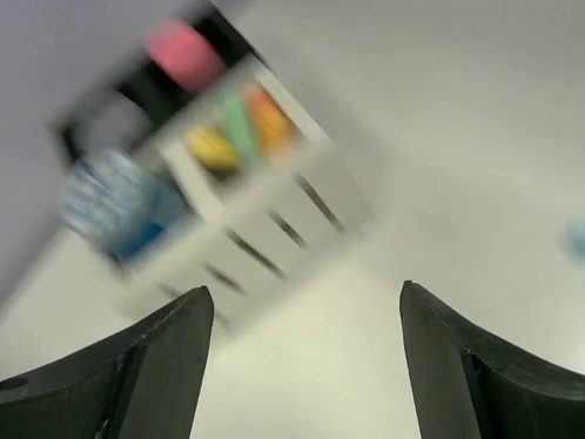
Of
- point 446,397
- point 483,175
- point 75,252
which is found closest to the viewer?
point 446,397

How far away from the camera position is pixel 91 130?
418 mm

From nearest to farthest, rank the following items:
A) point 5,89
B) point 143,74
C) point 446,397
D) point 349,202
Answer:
point 446,397, point 349,202, point 143,74, point 5,89

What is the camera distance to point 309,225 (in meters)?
0.352

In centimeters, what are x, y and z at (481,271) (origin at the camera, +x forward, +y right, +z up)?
(35.6, 14.9, -4.1)

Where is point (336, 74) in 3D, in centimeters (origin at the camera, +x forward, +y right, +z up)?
(51.8, 4.9, 16.1)

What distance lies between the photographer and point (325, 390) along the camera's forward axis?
0.364 metres

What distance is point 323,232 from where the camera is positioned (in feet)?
1.207

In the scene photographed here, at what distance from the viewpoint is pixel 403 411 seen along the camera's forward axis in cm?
33.3

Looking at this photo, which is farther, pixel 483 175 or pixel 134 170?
pixel 483 175

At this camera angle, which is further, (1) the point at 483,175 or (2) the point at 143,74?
(2) the point at 143,74

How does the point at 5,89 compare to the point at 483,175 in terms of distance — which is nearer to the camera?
the point at 483,175

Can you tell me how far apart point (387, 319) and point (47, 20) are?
45.4 cm

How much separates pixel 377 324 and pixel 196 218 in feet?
0.547

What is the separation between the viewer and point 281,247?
1.159 ft

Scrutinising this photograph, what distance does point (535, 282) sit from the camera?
1.102 feet

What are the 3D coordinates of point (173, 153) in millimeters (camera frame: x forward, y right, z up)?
(364, -91, 51)

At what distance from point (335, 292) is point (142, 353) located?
315 mm

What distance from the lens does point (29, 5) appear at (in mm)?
482

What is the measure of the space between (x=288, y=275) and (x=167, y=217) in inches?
4.35

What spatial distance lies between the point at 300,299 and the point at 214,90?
19.1 centimetres

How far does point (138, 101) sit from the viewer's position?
16.23 inches

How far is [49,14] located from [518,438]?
1.880 feet
